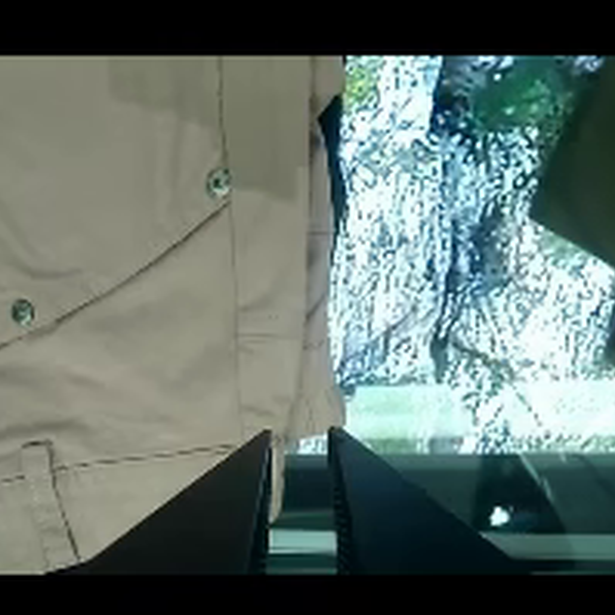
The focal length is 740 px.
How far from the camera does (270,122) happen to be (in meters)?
0.246

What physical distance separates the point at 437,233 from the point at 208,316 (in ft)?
0.295

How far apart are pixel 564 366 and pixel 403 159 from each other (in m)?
0.098

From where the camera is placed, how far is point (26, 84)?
256mm

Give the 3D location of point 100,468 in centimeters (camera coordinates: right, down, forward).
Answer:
(-8.1, 6.3, 28.6)

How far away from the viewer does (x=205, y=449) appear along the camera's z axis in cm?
28.1

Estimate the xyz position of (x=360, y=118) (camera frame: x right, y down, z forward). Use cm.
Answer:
(1.9, -6.8, 27.1)

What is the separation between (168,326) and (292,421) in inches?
2.30

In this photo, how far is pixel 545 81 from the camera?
25.7 cm

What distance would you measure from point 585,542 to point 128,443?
18.5cm

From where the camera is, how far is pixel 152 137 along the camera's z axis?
0.254m

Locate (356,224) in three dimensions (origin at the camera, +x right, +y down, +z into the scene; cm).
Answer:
(1.9, -3.1, 28.2)

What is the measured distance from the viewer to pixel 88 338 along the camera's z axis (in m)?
0.275

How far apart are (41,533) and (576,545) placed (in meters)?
0.215

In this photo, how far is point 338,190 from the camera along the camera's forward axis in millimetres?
278

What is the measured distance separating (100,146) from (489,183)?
0.138 metres

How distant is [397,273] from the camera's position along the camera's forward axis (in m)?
0.285

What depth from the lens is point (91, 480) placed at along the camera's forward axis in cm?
28.8
